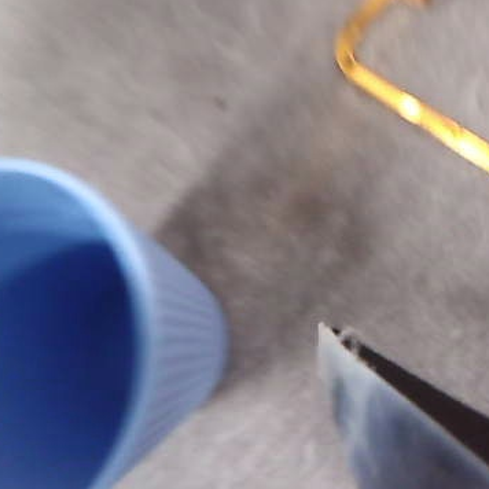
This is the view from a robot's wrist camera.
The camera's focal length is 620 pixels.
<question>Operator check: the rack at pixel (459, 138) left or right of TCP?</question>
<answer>right</answer>
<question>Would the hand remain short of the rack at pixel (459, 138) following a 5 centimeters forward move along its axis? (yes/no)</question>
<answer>Yes</answer>
